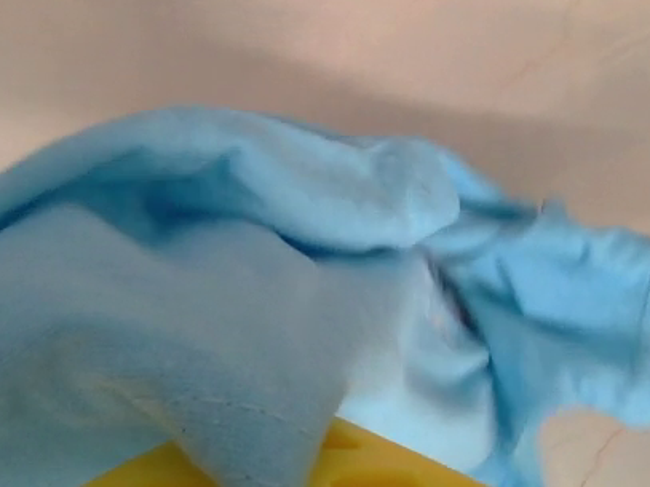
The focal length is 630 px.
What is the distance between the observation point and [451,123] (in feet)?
1.53

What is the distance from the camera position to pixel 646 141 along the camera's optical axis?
1.879 ft

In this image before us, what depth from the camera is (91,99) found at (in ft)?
1.11

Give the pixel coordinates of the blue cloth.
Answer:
(237, 308)

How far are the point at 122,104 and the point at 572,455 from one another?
38.5cm

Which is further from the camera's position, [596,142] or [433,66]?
[596,142]

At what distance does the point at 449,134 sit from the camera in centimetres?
46.2

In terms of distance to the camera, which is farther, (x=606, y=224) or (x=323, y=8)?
(x=606, y=224)

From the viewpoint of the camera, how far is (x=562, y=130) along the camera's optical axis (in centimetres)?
52.3

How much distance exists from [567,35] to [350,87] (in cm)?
23.7

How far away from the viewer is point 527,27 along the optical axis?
1.727 ft

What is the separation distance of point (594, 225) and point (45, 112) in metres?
0.42

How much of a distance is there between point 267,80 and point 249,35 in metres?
0.03

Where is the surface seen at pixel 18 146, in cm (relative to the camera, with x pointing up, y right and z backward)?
(5.1, -16.2, -31.6)

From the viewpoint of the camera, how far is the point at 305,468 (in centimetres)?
7.4

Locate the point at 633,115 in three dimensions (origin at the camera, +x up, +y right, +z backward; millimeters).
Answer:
(113, 271, -571)

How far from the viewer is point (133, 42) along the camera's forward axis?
0.36m

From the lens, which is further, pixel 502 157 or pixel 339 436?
pixel 502 157
